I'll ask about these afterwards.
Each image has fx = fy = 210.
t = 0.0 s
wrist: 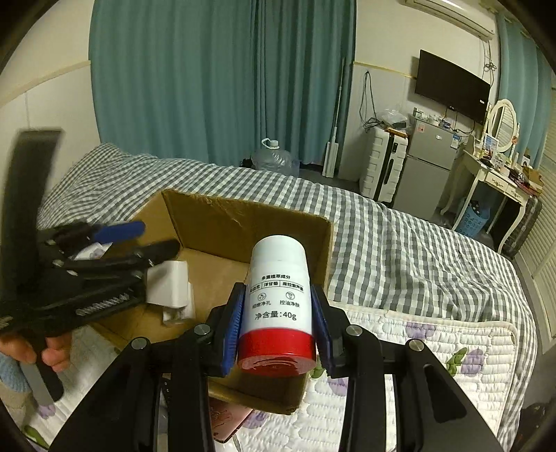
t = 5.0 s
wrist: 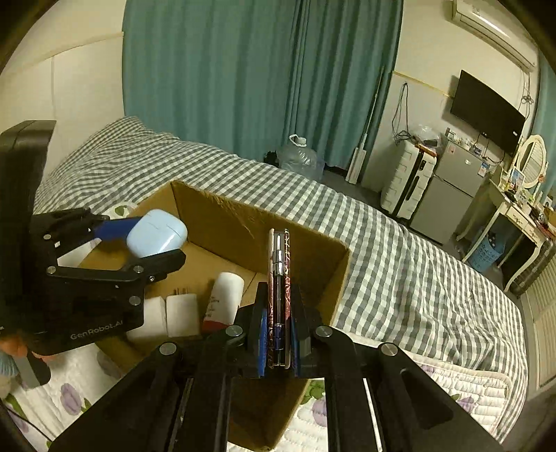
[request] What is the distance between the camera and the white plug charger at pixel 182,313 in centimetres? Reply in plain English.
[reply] Depth: 21.2 centimetres.
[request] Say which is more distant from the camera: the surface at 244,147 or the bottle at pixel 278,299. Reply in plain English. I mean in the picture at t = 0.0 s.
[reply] Probably the surface at 244,147.
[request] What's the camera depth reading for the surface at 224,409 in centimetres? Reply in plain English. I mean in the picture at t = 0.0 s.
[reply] Approximately 15.5 centimetres.
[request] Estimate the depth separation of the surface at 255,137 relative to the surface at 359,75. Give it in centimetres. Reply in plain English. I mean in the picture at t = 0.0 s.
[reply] 72.6 centimetres behind.
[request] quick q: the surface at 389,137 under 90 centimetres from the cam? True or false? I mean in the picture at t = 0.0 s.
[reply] false
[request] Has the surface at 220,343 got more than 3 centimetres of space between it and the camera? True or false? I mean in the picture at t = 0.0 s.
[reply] true
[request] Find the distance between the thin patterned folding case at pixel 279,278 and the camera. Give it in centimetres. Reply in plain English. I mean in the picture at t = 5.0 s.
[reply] The thin patterned folding case at pixel 279,278 sits about 10.3 centimetres away.
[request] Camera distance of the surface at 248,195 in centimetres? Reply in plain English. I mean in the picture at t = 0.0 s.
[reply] 38.9 centimetres or so.
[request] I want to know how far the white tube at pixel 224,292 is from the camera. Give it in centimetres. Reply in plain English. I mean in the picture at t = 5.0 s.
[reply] Its depth is about 22.7 centimetres.
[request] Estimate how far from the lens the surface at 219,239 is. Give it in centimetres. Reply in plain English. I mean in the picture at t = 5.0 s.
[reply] The surface at 219,239 sits about 26.5 centimetres away.
